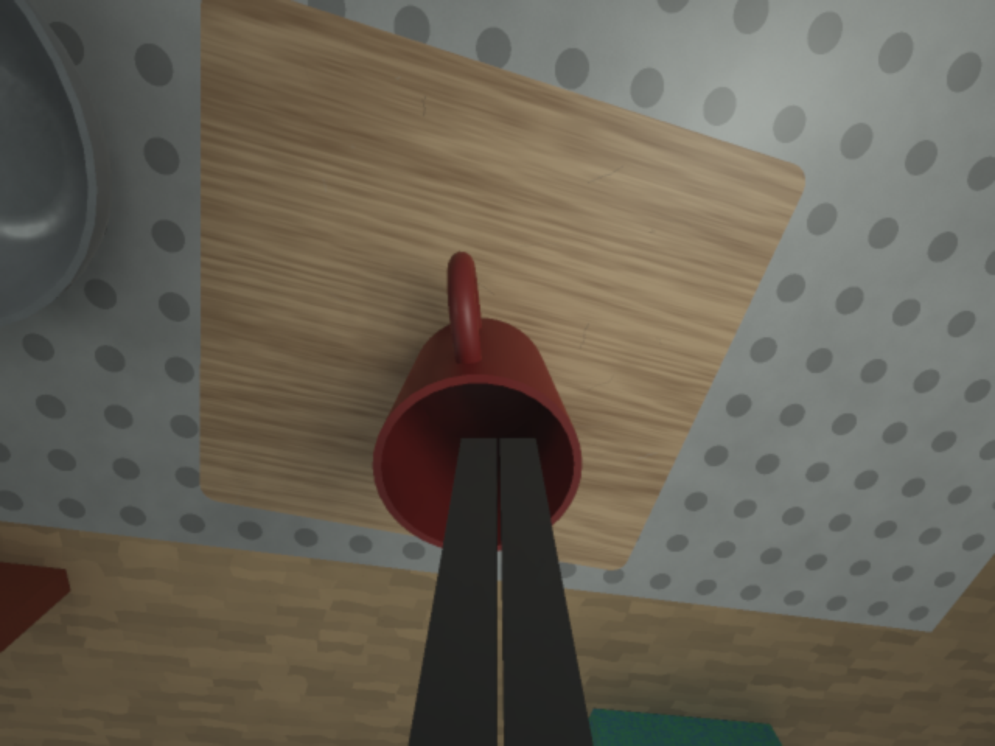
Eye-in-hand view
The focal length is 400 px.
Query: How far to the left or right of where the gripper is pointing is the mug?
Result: 1.6 cm left
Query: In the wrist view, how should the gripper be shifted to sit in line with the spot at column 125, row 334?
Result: 19.6 cm left and 0.7 cm up
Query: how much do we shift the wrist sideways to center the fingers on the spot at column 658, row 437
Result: 9.8 cm right
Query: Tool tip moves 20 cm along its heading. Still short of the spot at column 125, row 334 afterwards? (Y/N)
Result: N
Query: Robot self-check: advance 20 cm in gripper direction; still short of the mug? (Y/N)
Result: N
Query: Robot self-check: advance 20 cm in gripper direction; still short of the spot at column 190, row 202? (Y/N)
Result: N
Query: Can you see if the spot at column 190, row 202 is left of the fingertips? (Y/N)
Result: Y
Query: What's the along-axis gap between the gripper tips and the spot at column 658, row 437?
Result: Approx. 11.9 cm
